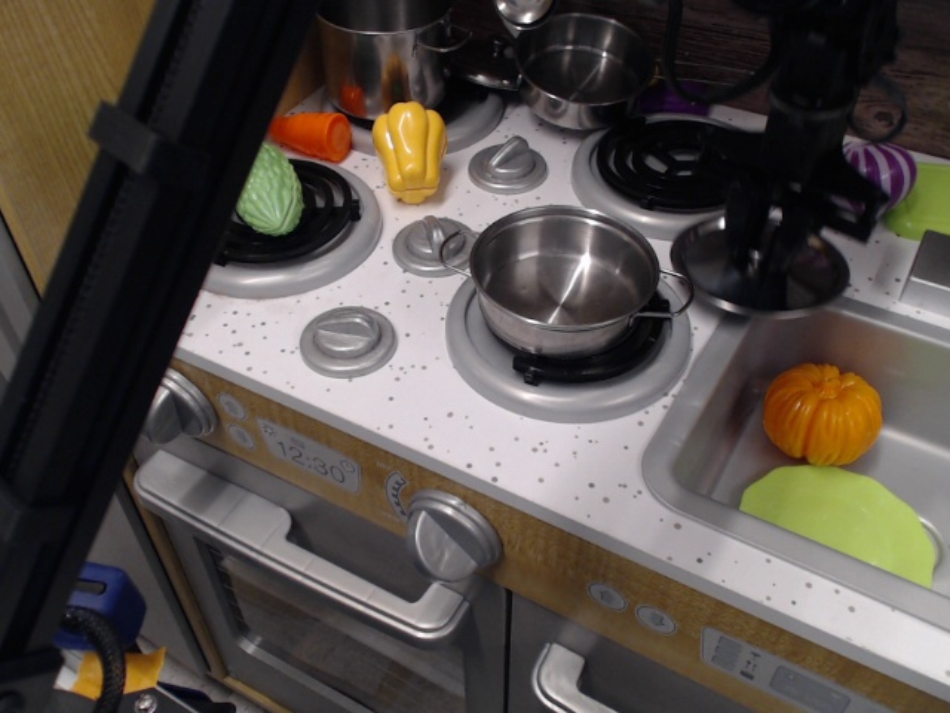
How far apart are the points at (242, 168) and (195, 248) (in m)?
0.018
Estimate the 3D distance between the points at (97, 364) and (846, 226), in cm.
40.2
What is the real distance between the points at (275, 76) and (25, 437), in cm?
8.7
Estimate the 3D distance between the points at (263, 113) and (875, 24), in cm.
31.5
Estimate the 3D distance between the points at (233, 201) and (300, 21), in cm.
3.7
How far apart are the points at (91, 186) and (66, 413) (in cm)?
4.4
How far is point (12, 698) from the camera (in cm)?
19.5
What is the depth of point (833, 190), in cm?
45.5
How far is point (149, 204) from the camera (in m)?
0.166
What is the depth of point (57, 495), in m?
0.183
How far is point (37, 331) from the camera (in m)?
0.180
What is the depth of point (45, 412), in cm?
17.7
